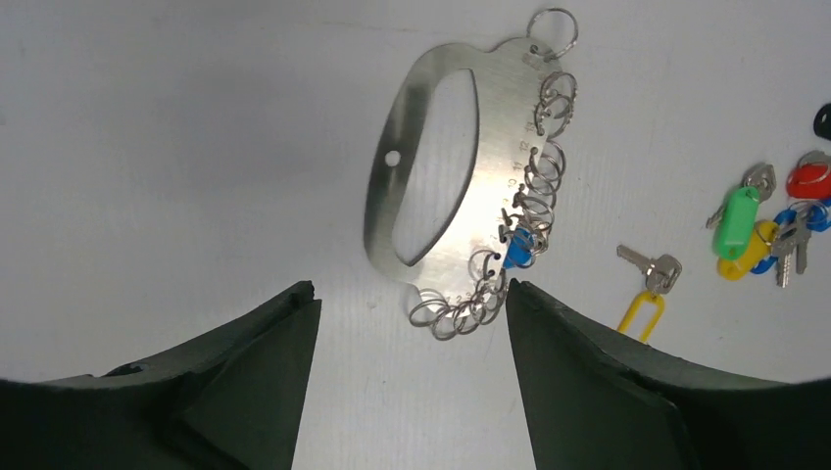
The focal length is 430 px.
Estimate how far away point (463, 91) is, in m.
0.216
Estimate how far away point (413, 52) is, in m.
0.206
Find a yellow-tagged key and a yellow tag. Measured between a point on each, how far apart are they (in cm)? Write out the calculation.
Yellow-tagged key: at (734, 268), depth ≈ 28.3 cm
Yellow tag: at (648, 298), depth ≈ 27.7 cm
Offset in the image plane ≈ 6.5 cm
Depth offset = 28.3 - 27.7 = 0.6 cm
Total distance = √(offset in the image plane² + depth offset²) = √(6.5² + 0.6²) = 6.5 cm
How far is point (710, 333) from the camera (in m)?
0.300
